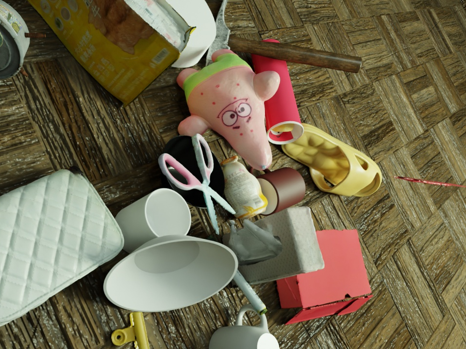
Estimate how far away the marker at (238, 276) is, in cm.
68.5
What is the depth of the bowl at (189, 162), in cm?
70.9
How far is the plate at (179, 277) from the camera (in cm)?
58.3
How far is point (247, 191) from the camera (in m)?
0.740
